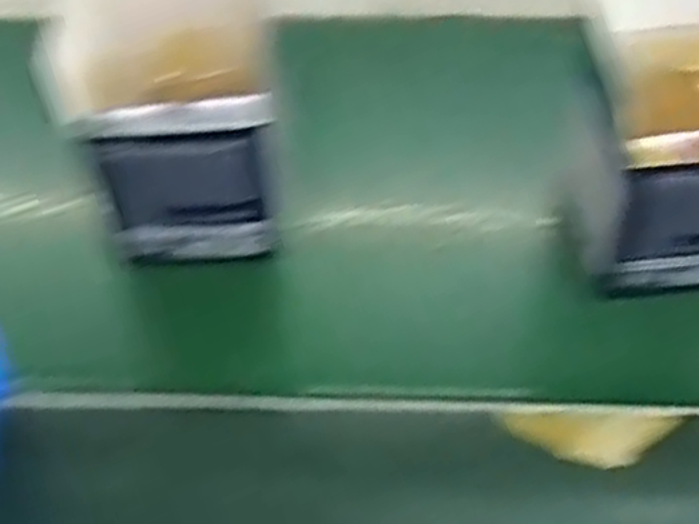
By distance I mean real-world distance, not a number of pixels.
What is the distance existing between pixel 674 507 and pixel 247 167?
0.227m

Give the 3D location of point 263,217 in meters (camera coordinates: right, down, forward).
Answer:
(-0.039, -0.021, 0.475)

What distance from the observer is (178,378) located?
1.685 ft

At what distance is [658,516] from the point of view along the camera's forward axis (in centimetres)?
42.9

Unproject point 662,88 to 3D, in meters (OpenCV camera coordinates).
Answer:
(0.137, -0.076, 0.447)

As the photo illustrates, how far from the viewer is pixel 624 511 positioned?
1.411 ft

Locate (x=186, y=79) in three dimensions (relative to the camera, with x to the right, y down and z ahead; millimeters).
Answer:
(-74, -83, 459)

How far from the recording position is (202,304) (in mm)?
510

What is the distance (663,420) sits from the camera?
0.429 meters

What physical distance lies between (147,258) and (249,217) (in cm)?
5.9

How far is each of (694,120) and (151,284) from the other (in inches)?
10.34

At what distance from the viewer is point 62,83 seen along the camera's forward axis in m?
0.419

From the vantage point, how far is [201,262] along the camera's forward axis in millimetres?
495

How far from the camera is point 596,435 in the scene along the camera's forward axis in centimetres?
42.8

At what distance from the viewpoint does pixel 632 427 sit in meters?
0.428
